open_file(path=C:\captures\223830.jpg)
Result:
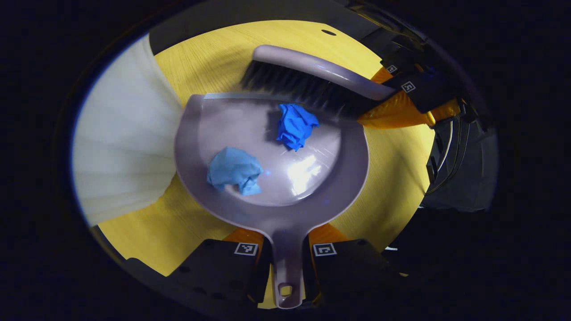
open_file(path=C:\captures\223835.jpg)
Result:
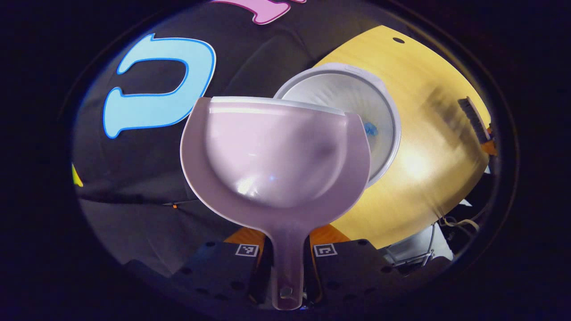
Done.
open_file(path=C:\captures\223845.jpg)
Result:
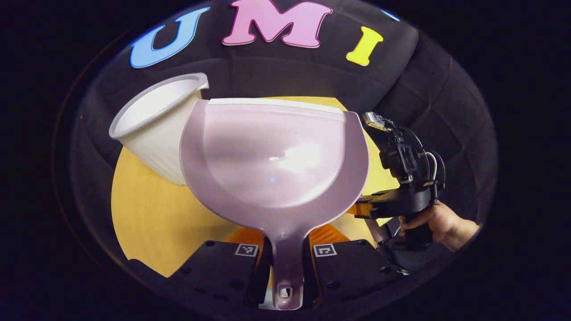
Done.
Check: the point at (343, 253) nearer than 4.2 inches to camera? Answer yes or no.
Yes.

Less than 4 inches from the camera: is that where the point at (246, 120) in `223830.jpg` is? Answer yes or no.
No.

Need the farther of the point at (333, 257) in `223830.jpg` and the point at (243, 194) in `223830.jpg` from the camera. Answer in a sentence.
Depth comparison of the point at (333, 257) in `223830.jpg` and the point at (243, 194) in `223830.jpg`: the farther is the point at (243, 194) in `223830.jpg`.

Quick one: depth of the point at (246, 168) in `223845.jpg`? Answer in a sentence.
The camera depth at the point at (246, 168) in `223845.jpg` is 5.5 inches.

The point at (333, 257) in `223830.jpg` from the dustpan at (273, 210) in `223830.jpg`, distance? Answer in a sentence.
As the crow flies, the point at (333, 257) in `223830.jpg` to the dustpan at (273, 210) in `223830.jpg` is 3.4 inches.

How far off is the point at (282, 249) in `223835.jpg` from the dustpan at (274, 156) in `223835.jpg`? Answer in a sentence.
The real-world distance between the dustpan at (274, 156) in `223835.jpg` and the point at (282, 249) in `223835.jpg` is approximately 3.9 inches.

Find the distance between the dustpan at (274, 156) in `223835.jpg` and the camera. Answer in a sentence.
Looking through the camera, the dustpan at (274, 156) in `223835.jpg` is about 5.7 inches away.

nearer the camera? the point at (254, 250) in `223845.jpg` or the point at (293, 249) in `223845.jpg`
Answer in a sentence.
Between the point at (254, 250) in `223845.jpg` and the point at (293, 249) in `223845.jpg`, the one that comes first in depth is the point at (254, 250) in `223845.jpg`.

